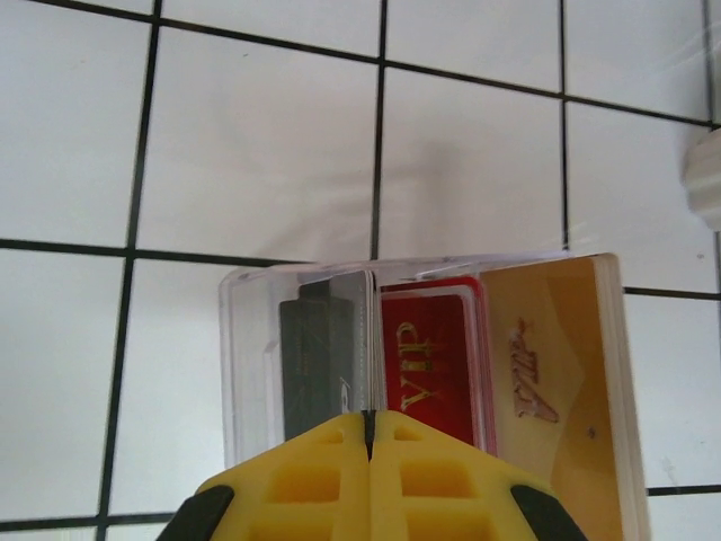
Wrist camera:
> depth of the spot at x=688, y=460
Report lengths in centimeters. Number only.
22.7
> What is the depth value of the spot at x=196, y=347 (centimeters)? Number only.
17.6
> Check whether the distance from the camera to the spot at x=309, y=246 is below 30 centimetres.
Yes.
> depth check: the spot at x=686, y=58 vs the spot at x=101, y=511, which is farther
spot at x=686, y=58
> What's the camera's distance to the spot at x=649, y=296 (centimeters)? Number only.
23.2
